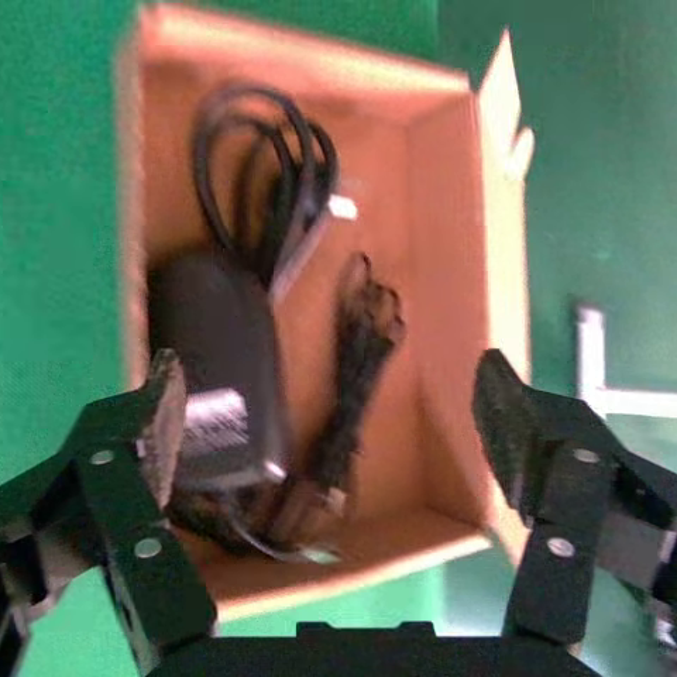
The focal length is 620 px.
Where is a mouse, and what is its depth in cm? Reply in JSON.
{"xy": [212, 323], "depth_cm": 27.4}
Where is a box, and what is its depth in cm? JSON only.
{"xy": [436, 151], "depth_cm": 35.6}
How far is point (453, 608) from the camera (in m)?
0.371
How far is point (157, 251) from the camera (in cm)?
29.0
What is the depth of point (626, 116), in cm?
180.3
